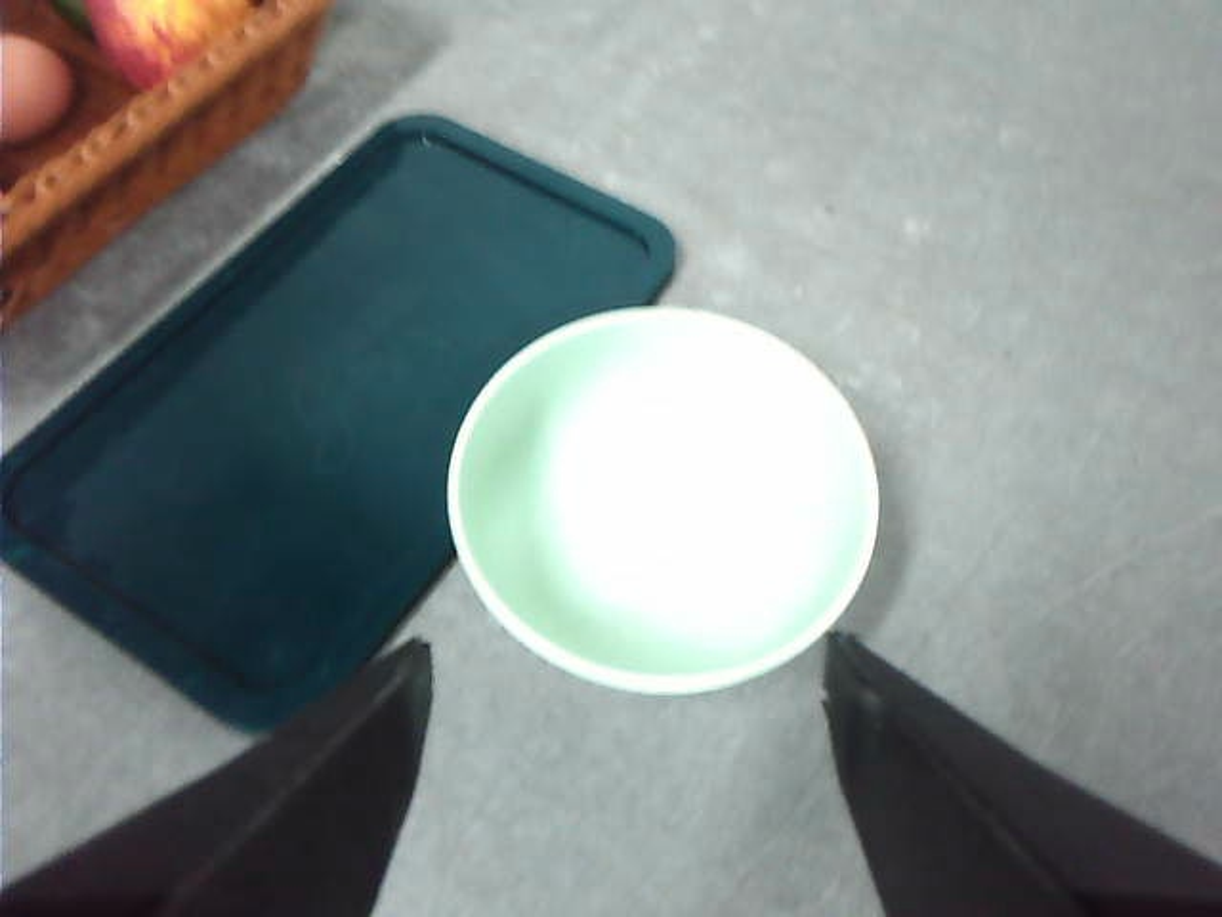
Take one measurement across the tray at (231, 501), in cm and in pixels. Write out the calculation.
True span ≈ 26.5 cm
Edge pixels: (119, 645), (508, 151)
Span in the image = √((508 - 119)² + (645 - 151)²) = 629 px
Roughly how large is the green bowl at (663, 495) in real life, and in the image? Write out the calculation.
True span ≈ 13.8 cm
Edge pixels: (447, 499), (877, 499)
Span in the image = 877 - 447 = 430 px
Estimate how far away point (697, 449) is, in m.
0.35
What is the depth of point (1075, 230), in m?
0.41
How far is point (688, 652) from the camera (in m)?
0.30
